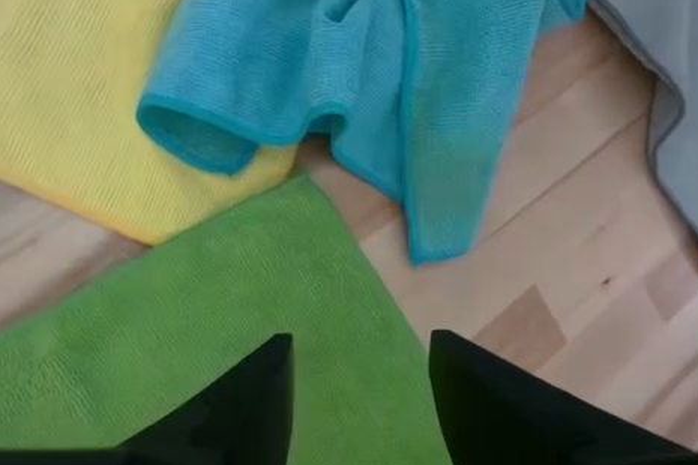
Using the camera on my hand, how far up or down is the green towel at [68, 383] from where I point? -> down by 0.072 meters
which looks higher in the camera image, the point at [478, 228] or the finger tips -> the point at [478, 228]
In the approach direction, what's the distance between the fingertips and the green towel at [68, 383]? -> about 0.097 meters
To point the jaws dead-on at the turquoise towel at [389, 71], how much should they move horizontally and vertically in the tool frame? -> right by 0.027 meters, up by 0.066 meters
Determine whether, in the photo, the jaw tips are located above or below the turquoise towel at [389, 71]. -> below
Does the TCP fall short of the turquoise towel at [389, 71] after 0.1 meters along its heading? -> yes
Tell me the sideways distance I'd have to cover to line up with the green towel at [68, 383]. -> left by 0.126 meters
